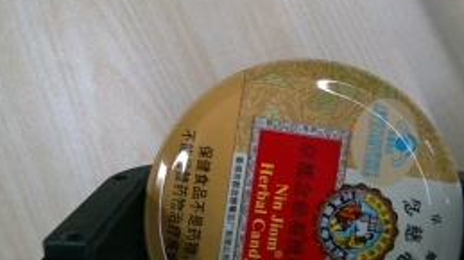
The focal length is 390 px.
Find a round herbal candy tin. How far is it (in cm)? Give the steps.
Location: (303, 216)
Edge pixels: (146, 216), (461, 216)
Apparent size = 461 - 146 = 315 px
Actual size ~ 5.9 cm
Depth = focal length * actual size / apparent size = 390 * 5.9 / 315 = 7.3 cm
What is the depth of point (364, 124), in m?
0.073
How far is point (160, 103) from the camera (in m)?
0.141
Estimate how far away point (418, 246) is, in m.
0.072
